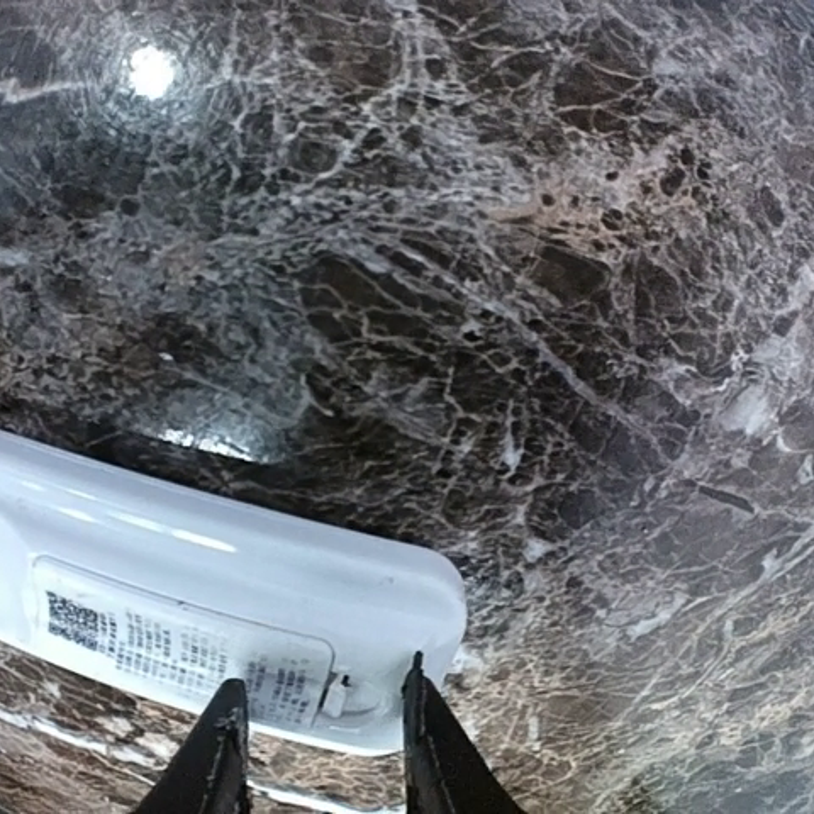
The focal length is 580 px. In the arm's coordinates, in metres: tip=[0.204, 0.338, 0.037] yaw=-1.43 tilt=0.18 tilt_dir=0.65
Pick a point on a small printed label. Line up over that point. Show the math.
Small printed label: at (175, 648)
Where the gripper would land: (325, 703)
Error right in the picture ≈ -0.026 m
Error up in the picture ≈ 0.011 m
Picture right, in the arm's axes = (cos(yaw), sin(yaw)) = (cos(-1.43), sin(-1.43)) = (0.140, -0.990)
Picture up, in the arm's axes = (-sin(yaw), cos(yaw)) = (0.990, 0.140)
Move = error right * picture right + error up * picture up = -0.026 * (0.140, -0.990) + 0.011 * (0.990, 0.140) = (0.007, 0.027) m
Target = tip + move = (0.204, 0.338) + (0.007, 0.027) = (0.211, 0.365) m
Distance to move = sqrt(0.007^2 + 0.027^2) = 0.028 m
Lined up already (within 0.02 m)? 0.028 >= 0.02, so no
